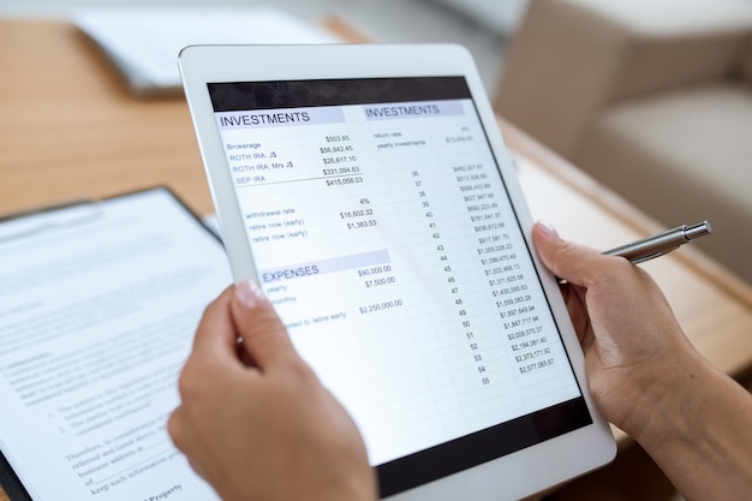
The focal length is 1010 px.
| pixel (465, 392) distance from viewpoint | 42.0 centimeters |
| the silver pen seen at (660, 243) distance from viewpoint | 45.9 centimeters |
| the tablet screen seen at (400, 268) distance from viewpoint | 42.8 centimeters |
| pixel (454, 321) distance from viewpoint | 43.0 centimeters |
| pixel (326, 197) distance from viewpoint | 42.2 centimeters |
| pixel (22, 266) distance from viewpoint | 50.0 centimeters |
